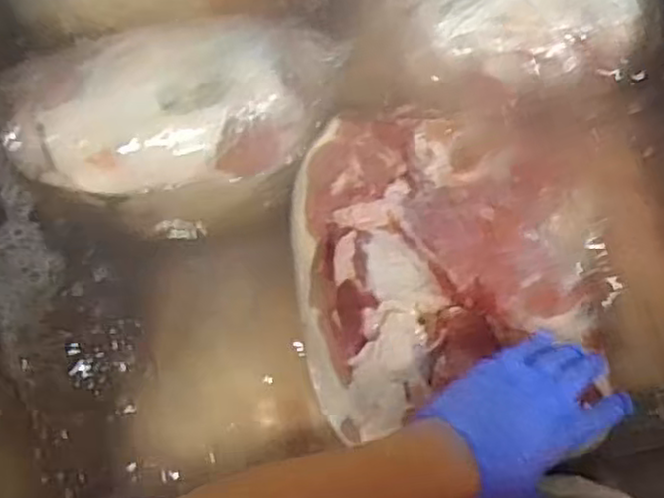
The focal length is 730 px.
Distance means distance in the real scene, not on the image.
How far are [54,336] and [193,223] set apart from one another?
166 millimetres

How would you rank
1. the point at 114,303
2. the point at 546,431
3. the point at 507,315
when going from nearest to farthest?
the point at 546,431
the point at 507,315
the point at 114,303

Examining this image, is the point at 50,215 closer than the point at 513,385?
No

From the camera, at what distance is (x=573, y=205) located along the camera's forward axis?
67.2cm

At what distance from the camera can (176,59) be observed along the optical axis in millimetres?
671

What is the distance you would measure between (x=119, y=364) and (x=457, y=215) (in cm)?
33.9

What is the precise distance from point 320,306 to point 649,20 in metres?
0.40

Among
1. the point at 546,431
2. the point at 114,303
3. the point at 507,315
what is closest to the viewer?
the point at 546,431

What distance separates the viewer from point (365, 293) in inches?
23.93

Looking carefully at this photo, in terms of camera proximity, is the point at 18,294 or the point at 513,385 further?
the point at 18,294

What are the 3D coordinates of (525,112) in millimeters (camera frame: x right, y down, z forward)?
(180, -127, 685)

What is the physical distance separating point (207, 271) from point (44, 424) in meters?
0.21

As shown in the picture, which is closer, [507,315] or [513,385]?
[513,385]

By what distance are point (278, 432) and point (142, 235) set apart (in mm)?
229

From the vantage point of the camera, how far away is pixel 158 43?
67.8 cm

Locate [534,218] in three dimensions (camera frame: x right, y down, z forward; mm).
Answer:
(186, -28, 673)

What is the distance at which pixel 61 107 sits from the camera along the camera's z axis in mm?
684

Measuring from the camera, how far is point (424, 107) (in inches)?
27.57

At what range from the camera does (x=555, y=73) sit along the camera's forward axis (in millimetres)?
675

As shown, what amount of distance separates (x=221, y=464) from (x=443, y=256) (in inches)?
10.89

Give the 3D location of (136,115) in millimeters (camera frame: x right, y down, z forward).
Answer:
(-176, -120, 662)

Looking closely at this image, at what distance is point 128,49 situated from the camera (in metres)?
0.68

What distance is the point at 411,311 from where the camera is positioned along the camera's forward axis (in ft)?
1.98
